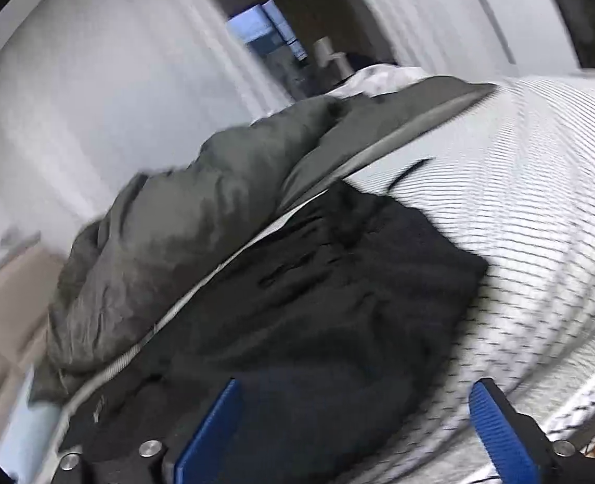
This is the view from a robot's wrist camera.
sensor-to-mattress near 576,210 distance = 0.178 meters.
the pants near 332,303 z distance from camera = 0.261 meters.
less depth (the surface at 233,42 vs the surface at 592,173) = The surface at 592,173.
the quilt near 176,241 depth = 0.677 meters.
est. distance the mattress near 576,210 to the pants near 332,303 = 0.216 meters.
depth reading for the surface at 357,474 = 0.163 meters.
distance from the surface at 357,474 to the quilt near 176,241 = 0.616 meters.
far object the surface at 308,111 vs the surface at 486,471 = The surface at 308,111.
